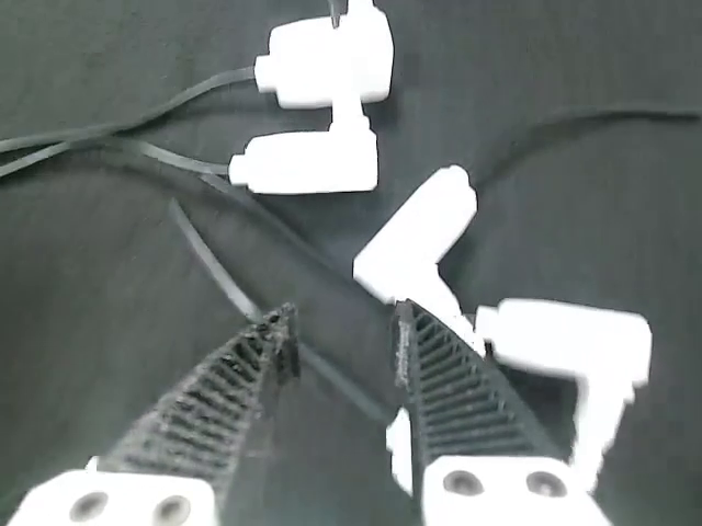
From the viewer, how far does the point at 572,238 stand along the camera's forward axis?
208mm

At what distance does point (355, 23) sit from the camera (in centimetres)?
19.6

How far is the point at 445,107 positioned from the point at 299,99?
0.064 m

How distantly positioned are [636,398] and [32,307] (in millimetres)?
239

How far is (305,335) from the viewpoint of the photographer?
0.197m

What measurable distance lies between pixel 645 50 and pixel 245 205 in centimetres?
19.5

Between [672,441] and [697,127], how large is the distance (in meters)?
0.135

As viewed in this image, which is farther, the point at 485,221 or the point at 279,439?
the point at 485,221

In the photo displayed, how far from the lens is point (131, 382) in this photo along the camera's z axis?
19.2cm

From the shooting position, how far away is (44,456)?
18.6 centimetres

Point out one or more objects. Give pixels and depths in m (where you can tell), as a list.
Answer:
- thin black cable (221, 275)
- tilted socket (419, 232): 0.177 m

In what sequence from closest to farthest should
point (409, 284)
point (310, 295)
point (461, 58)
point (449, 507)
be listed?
point (449, 507) < point (409, 284) < point (310, 295) < point (461, 58)

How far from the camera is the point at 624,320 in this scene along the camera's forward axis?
172mm

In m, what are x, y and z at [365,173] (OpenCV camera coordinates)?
(0.008, -0.031, 0.186)

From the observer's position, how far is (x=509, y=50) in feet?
0.748

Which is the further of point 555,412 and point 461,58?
point 461,58

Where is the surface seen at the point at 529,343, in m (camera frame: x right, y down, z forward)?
(0.065, 0.031, 0.177)

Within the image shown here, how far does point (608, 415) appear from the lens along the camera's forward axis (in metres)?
0.169
